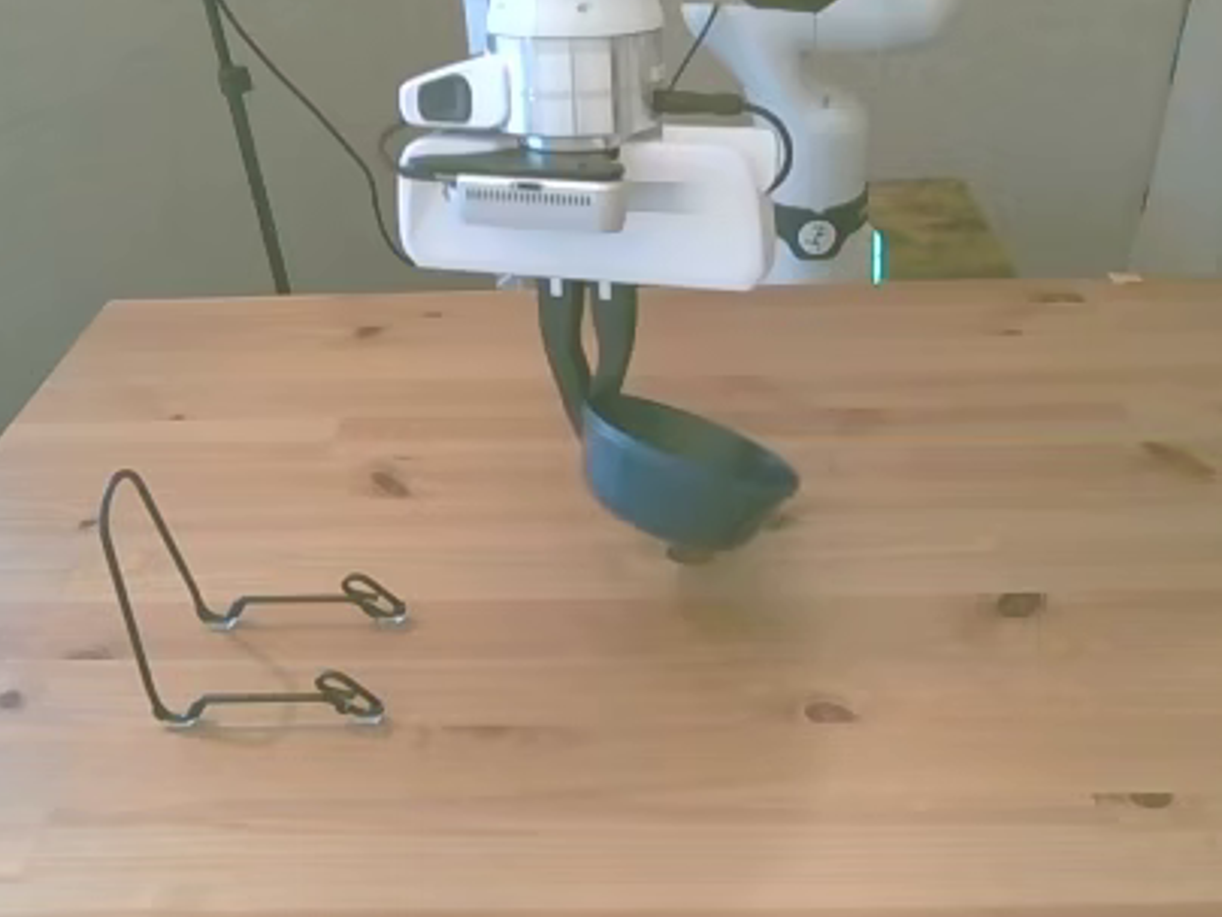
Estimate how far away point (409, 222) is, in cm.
63.0
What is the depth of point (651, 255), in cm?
60.3
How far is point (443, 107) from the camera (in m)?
0.583
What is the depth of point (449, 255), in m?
0.637
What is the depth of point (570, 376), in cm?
65.8
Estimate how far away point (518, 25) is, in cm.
54.6
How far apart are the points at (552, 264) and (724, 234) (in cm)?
9.5
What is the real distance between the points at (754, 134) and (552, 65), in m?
0.104
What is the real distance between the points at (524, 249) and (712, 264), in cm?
10.1
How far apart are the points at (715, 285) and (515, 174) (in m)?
0.117
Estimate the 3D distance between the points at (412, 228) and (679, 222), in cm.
14.7
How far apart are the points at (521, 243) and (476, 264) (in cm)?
3.1
